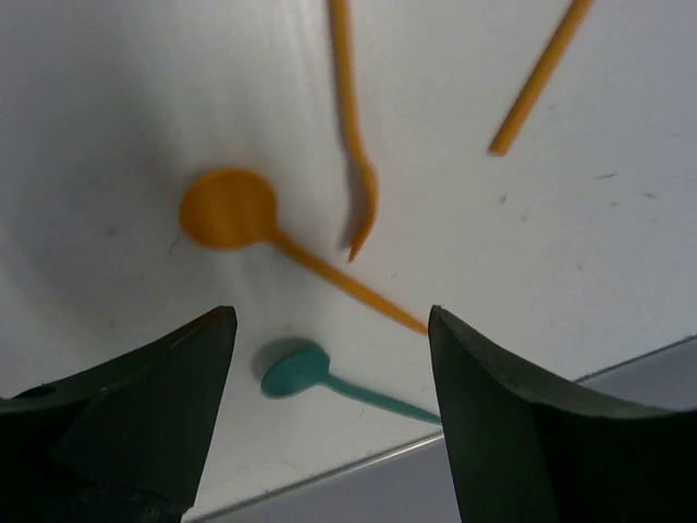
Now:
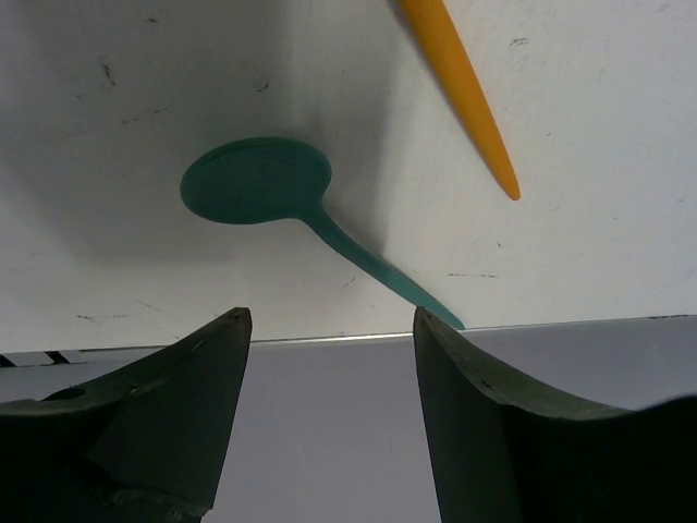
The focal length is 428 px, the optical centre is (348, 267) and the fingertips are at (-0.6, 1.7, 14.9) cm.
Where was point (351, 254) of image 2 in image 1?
[355, 395]
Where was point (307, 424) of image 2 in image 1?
out of view
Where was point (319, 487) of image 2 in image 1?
out of view
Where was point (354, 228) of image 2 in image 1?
[352, 377]
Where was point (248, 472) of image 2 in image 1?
out of view
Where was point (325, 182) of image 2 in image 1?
[327, 362]
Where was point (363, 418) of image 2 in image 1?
out of view
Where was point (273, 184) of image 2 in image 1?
[303, 370]
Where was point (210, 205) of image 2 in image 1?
[275, 391]
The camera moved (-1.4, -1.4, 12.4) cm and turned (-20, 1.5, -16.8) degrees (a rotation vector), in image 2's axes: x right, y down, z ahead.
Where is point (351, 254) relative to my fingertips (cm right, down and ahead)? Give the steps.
In image 1: (355, 395)
Lens distortion: small
With the camera's turn undone = (355, 395) rotated by (20, -1.5, 16.8) degrees = (329, 239)
Disparity in x = 329 - 351 = -22 px
Pixels from centre = 329 - 348 = -19 px
Depth = (focal length * move right - pixels from centre * move ahead) / disparity = (428 * (-1.4) - (-19) * 12.4) / (-22) = (-599.2 - (-235.6)) / (-22) = -363.6 / (-22) = 16.5 cm
Right of the camera = (x - centre x) * depth / focal length = (351 - 348) * 16.5 / 428 = 0.1 cm
Down from the camera = (y - centre y) * depth / focal length = (254 - 267) * 16.5 / 428 = -0.5 cm
Offset = (right, down, depth) - fingertips = (0.1, -0.5, 16.5) - (-0.6, 1.7, 14.9) = (0.7, -2.2, 1.6) cm
Would closing now pinch that exact spot? no
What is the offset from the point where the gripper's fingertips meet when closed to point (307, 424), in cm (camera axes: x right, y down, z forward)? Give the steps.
In image 1: out of view, so can't triangulate
Estimated depth: about 28.3 cm
Right of the camera = (x - centre x) * depth / focal length = (307 - 348) * 28.3 / 428 = -2.7 cm
Down from the camera = (y - centre y) * depth / focal length = (424 - 267) * 28.3 / 428 = 10.4 cm
Offset = (right, down, depth) - fingertips = (-2.7, 10.4, 28.3) - (-0.6, 1.7, 14.9) = (-2.1, 8.7, 13.4) cm
Would closing now pinch that exact spot? no
